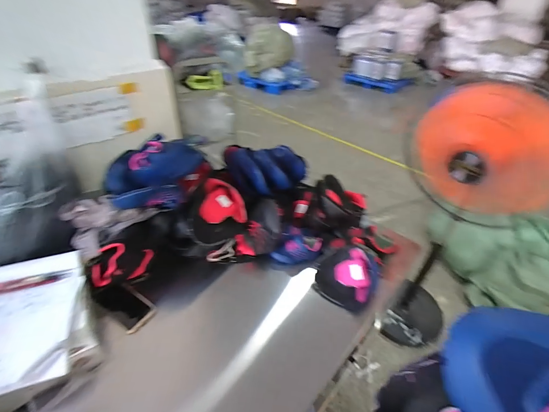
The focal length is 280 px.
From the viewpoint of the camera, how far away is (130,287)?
746 mm

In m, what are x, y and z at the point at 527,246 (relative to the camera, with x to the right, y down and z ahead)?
(1.463, 0.234, 1.616)

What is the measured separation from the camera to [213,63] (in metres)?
1.18

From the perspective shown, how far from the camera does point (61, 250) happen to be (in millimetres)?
793

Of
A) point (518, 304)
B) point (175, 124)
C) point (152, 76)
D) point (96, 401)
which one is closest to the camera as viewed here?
point (152, 76)

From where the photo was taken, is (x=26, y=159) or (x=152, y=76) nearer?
(x=26, y=159)

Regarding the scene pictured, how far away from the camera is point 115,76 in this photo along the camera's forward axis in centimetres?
76.5

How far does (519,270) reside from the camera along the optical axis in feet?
5.01

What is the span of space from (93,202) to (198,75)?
72.0 cm

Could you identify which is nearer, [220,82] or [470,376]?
[470,376]

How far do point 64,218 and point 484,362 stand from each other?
0.87 metres

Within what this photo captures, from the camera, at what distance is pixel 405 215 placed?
6.839 feet

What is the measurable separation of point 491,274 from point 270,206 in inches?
58.95

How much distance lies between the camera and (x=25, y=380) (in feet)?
1.64

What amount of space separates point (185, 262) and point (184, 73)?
752 mm

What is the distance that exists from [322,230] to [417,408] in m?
0.60

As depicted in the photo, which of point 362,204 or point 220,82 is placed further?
point 220,82

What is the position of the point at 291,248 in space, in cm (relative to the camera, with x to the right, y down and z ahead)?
(5.2, 13.1, 85.0)

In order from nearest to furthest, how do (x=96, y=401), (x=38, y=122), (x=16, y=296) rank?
(x=16, y=296), (x=38, y=122), (x=96, y=401)

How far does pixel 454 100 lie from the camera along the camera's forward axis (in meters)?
0.86

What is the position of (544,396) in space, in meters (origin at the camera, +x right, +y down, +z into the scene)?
(0.236, 0.166, 0.244)

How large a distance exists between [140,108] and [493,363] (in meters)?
0.96

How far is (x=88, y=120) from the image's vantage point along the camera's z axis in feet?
2.43
